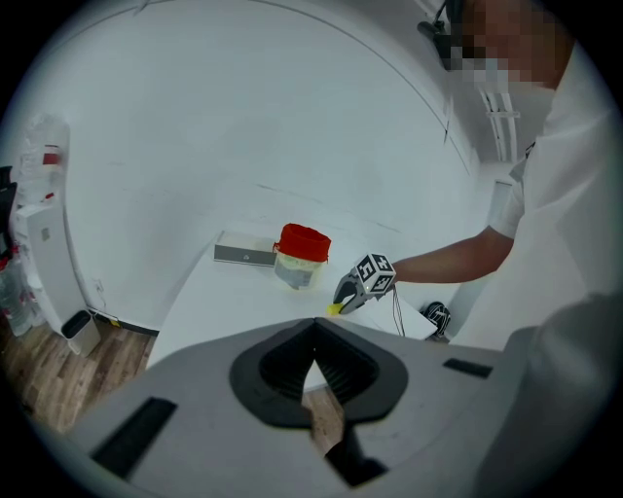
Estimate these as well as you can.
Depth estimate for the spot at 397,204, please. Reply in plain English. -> 35.0 inches.
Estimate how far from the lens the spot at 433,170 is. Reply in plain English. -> Its depth is about 36.2 inches.
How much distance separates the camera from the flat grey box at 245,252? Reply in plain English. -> Somewhere near 20.6 inches.
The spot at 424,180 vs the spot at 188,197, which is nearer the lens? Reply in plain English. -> The spot at 188,197.
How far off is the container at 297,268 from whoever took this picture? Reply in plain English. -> It's roughly 18.5 inches from the lens.
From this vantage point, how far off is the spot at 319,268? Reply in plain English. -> That's 19.8 inches.
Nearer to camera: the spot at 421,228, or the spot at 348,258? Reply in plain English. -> The spot at 348,258 is nearer.
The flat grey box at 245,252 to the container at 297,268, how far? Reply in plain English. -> Straight line: 8.5 inches.
